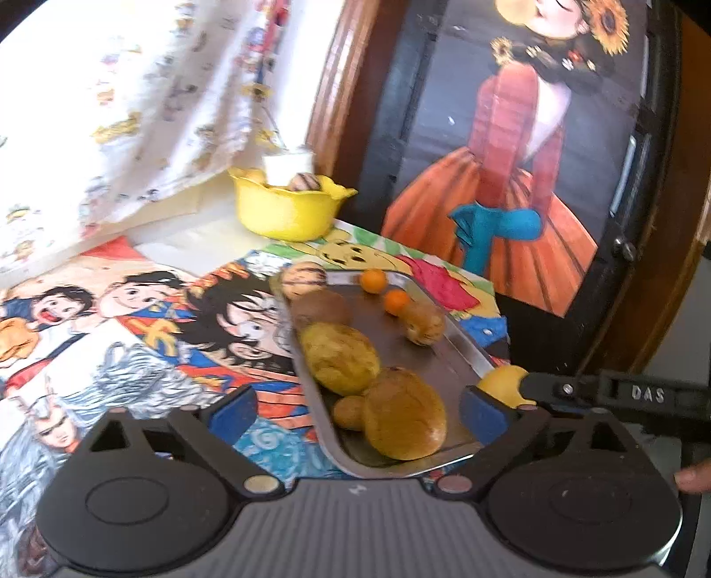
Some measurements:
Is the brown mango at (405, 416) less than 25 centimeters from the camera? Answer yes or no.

yes

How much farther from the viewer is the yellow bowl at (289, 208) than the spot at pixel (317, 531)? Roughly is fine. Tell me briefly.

Looks like 42 centimeters.

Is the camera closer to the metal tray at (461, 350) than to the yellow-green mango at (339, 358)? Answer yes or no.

no

